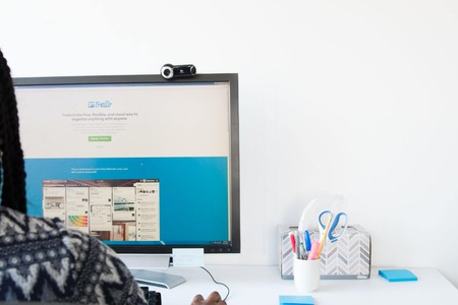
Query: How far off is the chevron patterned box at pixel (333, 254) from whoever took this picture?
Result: 1083 mm
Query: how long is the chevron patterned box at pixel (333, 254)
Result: 177 mm
